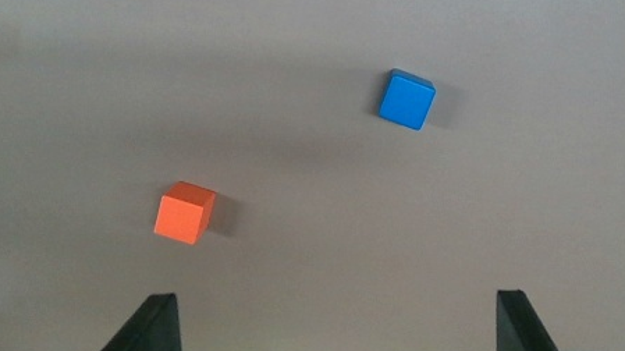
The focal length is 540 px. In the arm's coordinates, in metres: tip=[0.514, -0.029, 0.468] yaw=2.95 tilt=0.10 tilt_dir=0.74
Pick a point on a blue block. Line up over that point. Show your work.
Blue block: pixel (408, 95)
Going straight down, the gripper lands at: (384, 75)
Gap right in the image: about 0.027 m
Gap up in the image: about -0.014 m
Image right, in the arm's axes = (cos(yaw), sin(yaw)) = (cos(2.95), sin(2.95)) = (-0.982, 0.190)
Image up, in the arm's axes = (-sin(yaw), cos(yaw)) = (-0.190, -0.982)
Move = gap right * image right + gap up * image up = 0.027 * (-0.982, 0.190) + (-0.014) * (-0.190, -0.982) = (-0.024, 0.019) m
Target = tip + move = (0.514, -0.029) + (-0.024, 0.019) = (0.490, -0.010) m
Distance to move = sqrt((-0.024)^2 + 0.019^2) = 0.031 m
Lined up to begin with (within 0.02 m)? 0.031 >= 0.02, so no
